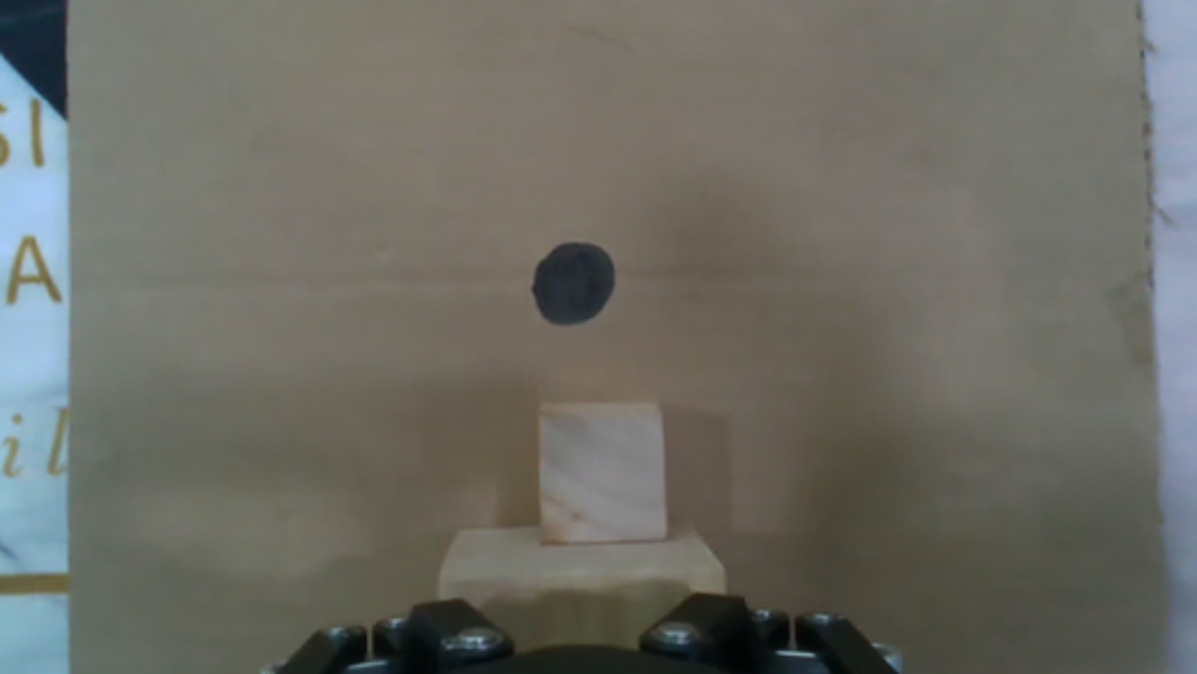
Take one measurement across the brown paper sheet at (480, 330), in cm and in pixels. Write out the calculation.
Physical span ≈ 28.5 cm
Endpoints: (74, 330), (1145, 330)
Span in pixels = 1145 − 74 = 1071 px
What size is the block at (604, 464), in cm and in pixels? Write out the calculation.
Physical span ≈ 2.6 cm
Endpoints: (604, 405), (604, 541)
Span in pixels = 541 − 405 = 136 px
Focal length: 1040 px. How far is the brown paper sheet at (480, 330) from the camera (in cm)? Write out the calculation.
Distance from the camera = focal length × physical span / span in pixels = 1040 × 28.5 / 1071 = 27.7 cm
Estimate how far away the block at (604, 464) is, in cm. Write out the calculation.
Distance from the camera = focal length × physical span / span in pixels = 1040 × 2.6 / 136 = 19.9 cm
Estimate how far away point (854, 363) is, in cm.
27.8
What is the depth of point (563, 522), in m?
0.200
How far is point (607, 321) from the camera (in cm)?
27.7
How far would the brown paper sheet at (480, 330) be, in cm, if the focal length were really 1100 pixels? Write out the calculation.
Distance from the camera = focal length × physical span / span in pixels = 1100 × 28.5 / 1071 = 29.3 cm
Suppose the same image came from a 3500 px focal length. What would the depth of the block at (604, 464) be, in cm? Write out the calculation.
Distance from the camera = focal length × physical span / span in pixels = 3500 × 2.6 / 136 = 66.9 cm
